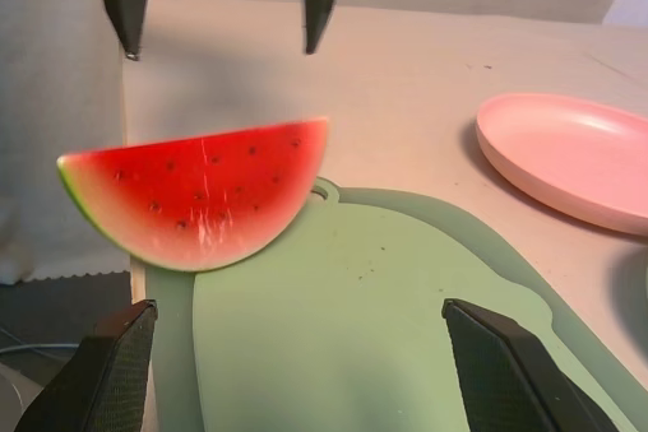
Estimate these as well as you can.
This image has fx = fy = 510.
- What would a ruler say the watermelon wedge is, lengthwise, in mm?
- 114 millimeters
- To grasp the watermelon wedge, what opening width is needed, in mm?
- 65 millimeters
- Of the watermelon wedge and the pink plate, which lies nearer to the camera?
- The watermelon wedge
